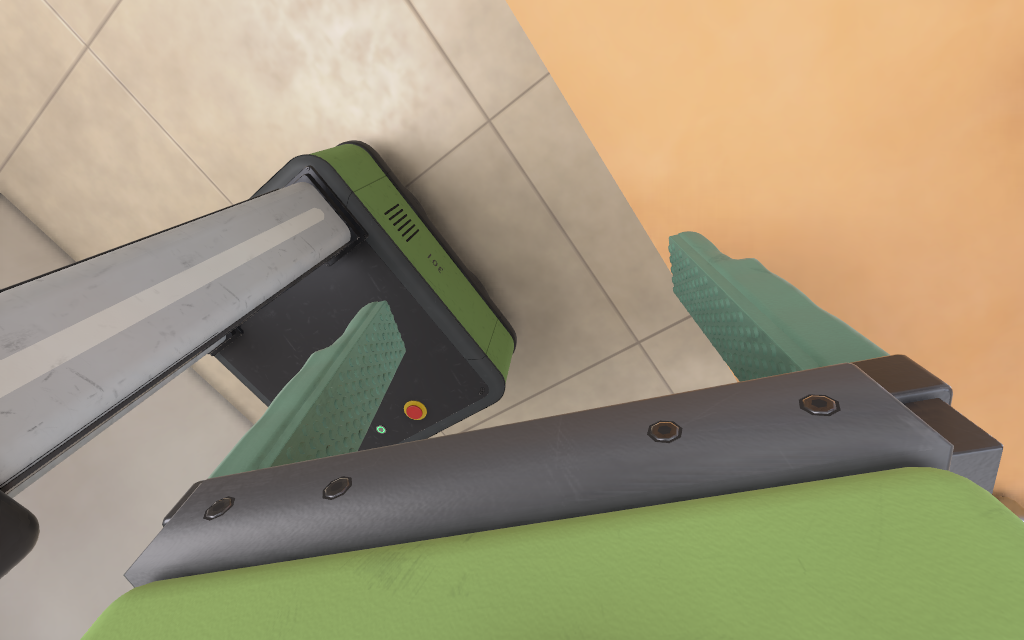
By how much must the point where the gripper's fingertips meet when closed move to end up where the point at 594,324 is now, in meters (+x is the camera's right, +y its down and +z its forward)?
(0.190, 0.020, 0.930)

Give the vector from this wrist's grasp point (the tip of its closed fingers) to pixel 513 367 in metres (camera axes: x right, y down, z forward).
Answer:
(-0.003, 0.131, 1.014)

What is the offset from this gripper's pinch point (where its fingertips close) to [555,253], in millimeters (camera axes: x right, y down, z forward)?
(91, -139, 862)

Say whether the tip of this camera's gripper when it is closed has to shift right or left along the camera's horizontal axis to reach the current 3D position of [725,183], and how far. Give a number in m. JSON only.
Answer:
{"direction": "right", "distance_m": 0.080}

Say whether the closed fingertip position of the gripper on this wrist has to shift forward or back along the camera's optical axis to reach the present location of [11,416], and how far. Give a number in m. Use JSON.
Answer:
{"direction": "forward", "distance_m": 0.133}

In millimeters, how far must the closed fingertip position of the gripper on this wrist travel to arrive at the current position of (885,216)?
147

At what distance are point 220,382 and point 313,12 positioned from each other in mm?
1000

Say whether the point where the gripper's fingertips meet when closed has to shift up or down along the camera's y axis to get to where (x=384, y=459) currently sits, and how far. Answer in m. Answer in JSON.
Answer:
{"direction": "down", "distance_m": 0.032}

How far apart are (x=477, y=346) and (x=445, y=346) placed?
60 mm

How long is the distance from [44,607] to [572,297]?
3.917 ft

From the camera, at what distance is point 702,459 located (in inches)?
2.38

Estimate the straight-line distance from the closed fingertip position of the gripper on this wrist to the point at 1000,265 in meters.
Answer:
0.194

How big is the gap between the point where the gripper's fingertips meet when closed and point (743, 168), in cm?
10.0

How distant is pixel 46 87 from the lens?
3.345 ft

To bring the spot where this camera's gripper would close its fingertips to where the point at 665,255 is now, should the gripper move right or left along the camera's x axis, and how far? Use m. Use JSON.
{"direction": "right", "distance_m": 0.061}

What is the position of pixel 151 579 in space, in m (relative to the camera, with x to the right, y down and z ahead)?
(-0.052, 0.038, 0.068)

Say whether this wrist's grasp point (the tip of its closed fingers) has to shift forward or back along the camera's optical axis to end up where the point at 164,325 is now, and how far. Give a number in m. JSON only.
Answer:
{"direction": "forward", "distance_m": 0.251}

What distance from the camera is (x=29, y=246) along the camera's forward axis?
114.7 centimetres

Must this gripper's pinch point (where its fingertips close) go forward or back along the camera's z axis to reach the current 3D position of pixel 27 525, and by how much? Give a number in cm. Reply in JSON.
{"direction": "forward", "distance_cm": 10.1}

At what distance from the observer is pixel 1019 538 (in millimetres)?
42
